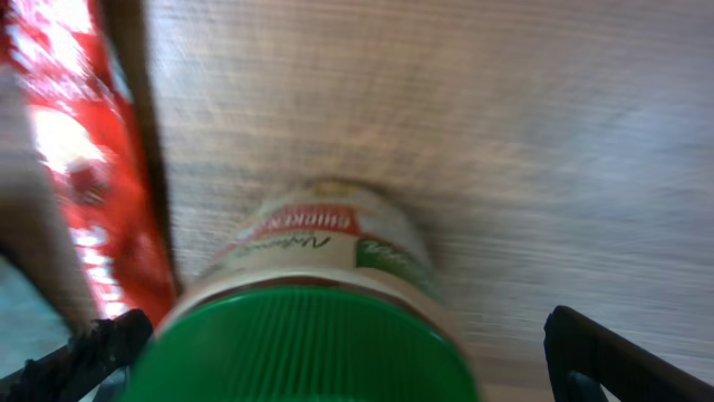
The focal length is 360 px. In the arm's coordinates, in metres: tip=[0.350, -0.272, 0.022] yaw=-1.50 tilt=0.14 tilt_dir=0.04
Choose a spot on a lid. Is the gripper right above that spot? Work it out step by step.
Lid: at (279, 344)
Going straight down, the gripper lands at: (354, 268)
Gap right in the picture ≈ -0.011 m
Gap up in the picture ≈ 0.024 m (measured parallel to the ground, though from here the point appears below the landing spot)
Picture right, in the arm's axes = (cos(yaw), sin(yaw)) = (cos(-1.50), sin(-1.50)) = (0.071, -0.997)
Picture up, in the arm's axes = (-sin(yaw), cos(yaw)) = (0.997, 0.071)
Move = gap right × picture right + gap up × picture up = -0.011 × (0.071, -0.997) + 0.024 × (0.997, 0.071) = (0.023, 0.013) m
Goal = tip + move = (0.350, -0.272) + (0.023, 0.013) = (0.373, -0.259) m
Length of the move = √(0.023² + 0.013²) = 0.026 m
Lined up (within 0.02 m)? 0.026 ≥ 0.02, so no
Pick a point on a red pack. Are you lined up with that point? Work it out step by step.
Red pack: at (80, 112)
Going straight down, the gripper lands at: (354, 268)
Gap right in the picture ≈ -0.075 m
Gap up in the picture ≈ 0.053 m
Picture right, in the arm's axes = (cos(yaw), sin(yaw)) = (cos(-1.50), sin(-1.50)) = (0.071, -0.997)
Picture up, in the arm's axes = (-sin(yaw), cos(yaw)) = (0.997, 0.071)
Move = gap right × picture right + gap up × picture up = -0.075 × (0.071, -0.997) + 0.053 × (0.997, 0.071) = (0.048, 0.079) m
Goal = tip + move = (0.350, -0.272) + (0.048, 0.079) = (0.398, -0.193) m
Length of the move = √(0.048² + 0.079²) = 0.092 m
Lined up (within 0.02 m)? 0.092 ≥ 0.02, so no
